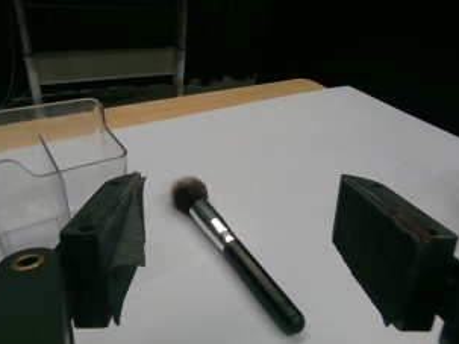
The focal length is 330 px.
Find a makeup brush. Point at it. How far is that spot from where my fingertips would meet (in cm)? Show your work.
Where the fingertips would meet: pixel (235, 204), depth ~ 11.4 cm
Makeup brush: pixel (193, 205), depth ~ 28.8 cm
Ahead = object depth - fingertip depth = 28.8 - 11.4 = 17.4 cm
Right of the fingertips ~ -2.3 cm
Down from the fingertips ~ 1.3 cm
Total distance = sqrt(ahead**2 + right**2 + down**2) = sqrt(17.4**2 + (-2.3)**2 + 1.3**2) = 17.6 cm
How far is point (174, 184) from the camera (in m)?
0.300
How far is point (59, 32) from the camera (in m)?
1.490
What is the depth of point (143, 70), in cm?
178.3
